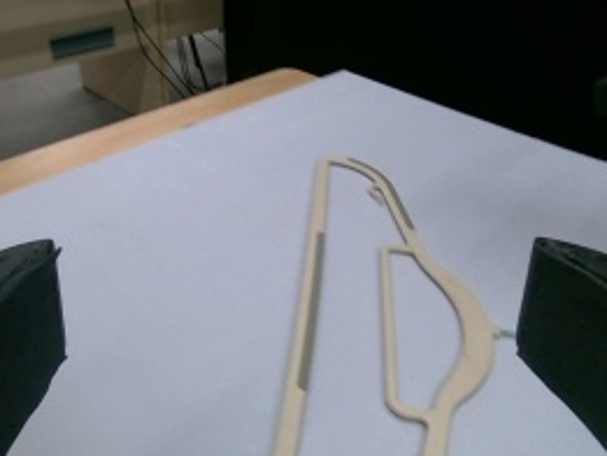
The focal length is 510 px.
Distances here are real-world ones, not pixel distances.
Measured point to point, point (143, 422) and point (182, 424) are 2.1 cm apart.
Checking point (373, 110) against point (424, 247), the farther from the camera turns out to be point (373, 110).
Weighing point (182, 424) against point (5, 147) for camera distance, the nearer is point (182, 424).
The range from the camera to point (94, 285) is 33.8 cm.
